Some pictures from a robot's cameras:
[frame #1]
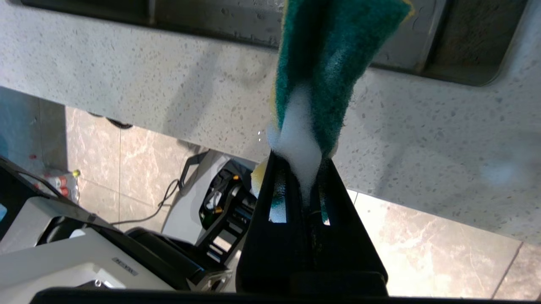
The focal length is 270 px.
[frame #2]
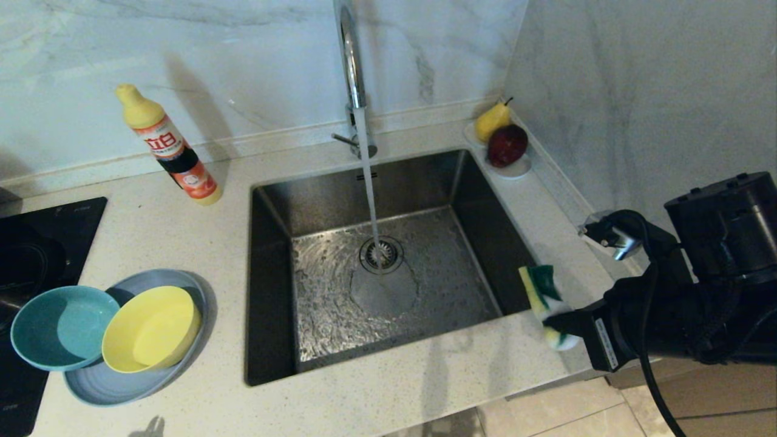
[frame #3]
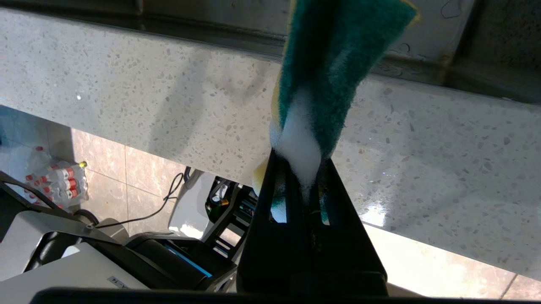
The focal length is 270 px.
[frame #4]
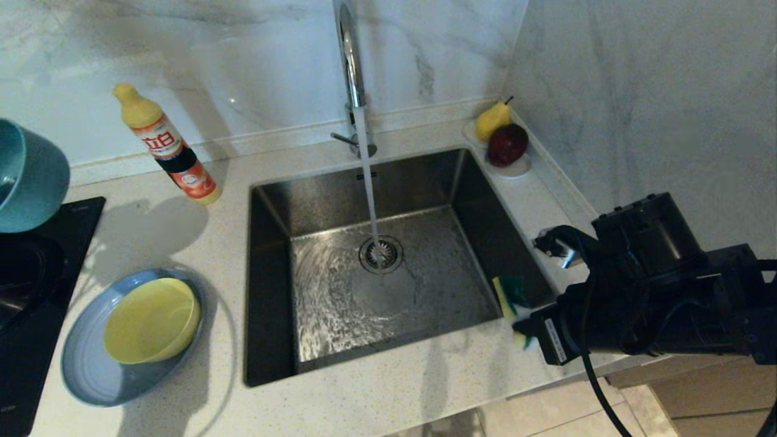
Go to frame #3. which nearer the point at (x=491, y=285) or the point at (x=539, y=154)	point at (x=539, y=154)
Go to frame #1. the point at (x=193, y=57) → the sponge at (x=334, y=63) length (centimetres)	20
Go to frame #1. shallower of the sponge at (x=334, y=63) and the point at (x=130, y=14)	sponge at (x=334, y=63)
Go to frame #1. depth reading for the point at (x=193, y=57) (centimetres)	26
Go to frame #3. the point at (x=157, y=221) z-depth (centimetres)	152
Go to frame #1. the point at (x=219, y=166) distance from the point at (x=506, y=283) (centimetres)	117
